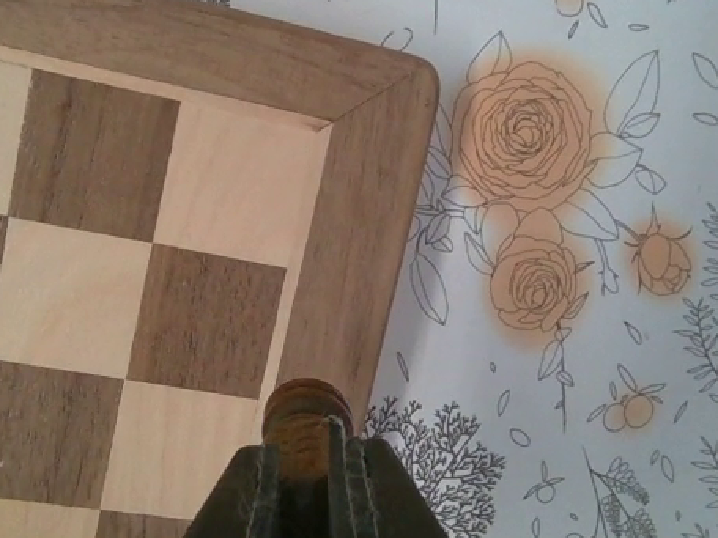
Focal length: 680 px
I'd like to know the distance between the spot at (46,416) and the spot at (712,537). Give it in millimetres. Answer: 201 mm
I'd like to know the distance between the spot at (592,513) and the spot at (506,66). Give it in millimetres. Answer: 133 mm
I'd like to know the distance between the spot at (460,307) and the spot at (202,367). Give it in millimetres. Answer: 75 mm
